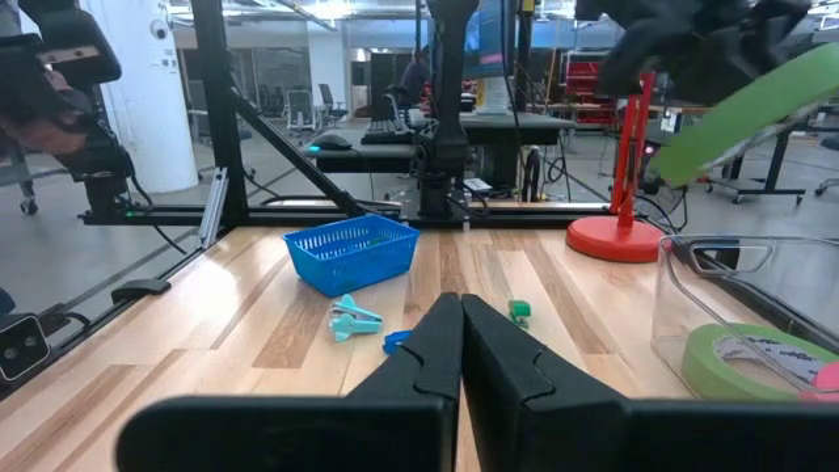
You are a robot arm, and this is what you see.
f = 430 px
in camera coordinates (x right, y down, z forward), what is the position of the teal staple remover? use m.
(-0.069, 0.082, 0.433)
